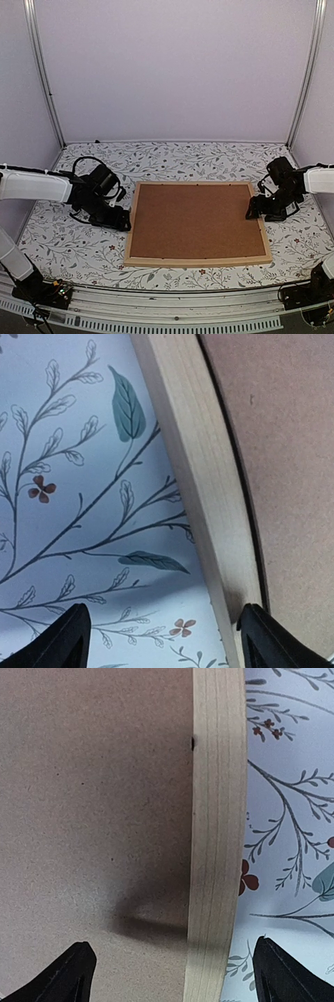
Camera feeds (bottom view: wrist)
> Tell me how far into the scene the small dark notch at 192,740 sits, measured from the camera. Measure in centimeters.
8.1 centimeters
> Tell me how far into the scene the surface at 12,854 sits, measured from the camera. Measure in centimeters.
12.1 centimeters
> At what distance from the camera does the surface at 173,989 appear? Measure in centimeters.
10.6 centimeters
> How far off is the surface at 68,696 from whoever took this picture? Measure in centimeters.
9.2 centimeters
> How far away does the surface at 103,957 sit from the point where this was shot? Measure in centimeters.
11.6 centimeters
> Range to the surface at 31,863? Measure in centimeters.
11.6 centimeters
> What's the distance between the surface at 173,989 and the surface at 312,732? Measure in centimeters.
14.0 centimeters
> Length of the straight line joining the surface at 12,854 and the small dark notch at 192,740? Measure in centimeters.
11.8 centimeters
